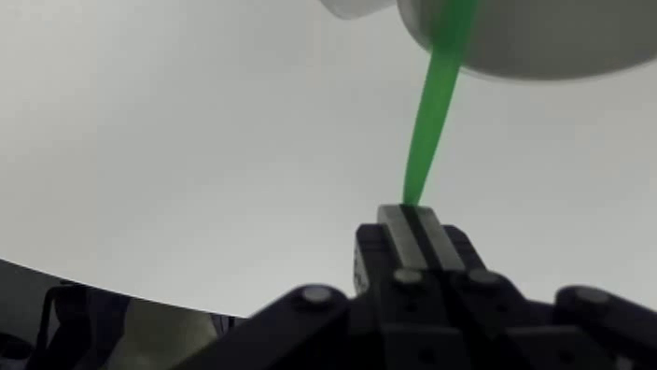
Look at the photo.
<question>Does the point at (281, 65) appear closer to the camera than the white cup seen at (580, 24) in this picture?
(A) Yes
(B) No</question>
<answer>B</answer>
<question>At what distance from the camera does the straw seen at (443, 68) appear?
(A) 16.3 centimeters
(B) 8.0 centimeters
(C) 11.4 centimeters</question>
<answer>A</answer>
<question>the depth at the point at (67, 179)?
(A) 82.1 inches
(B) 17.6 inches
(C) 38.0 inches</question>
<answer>B</answer>
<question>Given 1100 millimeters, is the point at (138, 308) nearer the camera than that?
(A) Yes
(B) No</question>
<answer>B</answer>
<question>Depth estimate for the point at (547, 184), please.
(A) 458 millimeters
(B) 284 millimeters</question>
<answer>A</answer>
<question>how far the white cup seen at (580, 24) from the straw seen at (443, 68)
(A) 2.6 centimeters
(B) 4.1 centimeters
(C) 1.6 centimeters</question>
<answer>B</answer>
